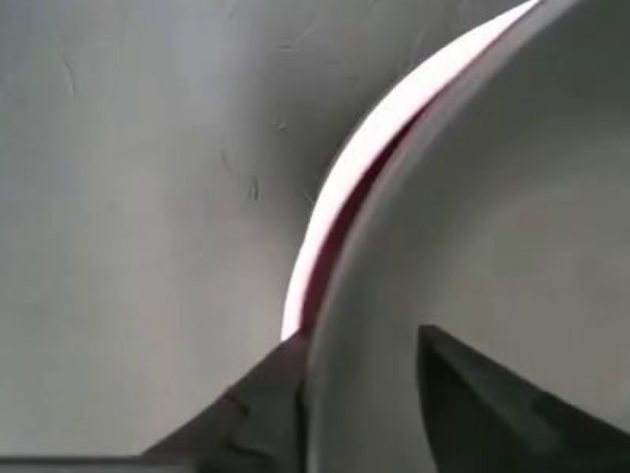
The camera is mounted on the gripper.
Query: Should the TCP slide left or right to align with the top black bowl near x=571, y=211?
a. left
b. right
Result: b
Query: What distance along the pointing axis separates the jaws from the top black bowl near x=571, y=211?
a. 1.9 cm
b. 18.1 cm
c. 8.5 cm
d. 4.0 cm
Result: d
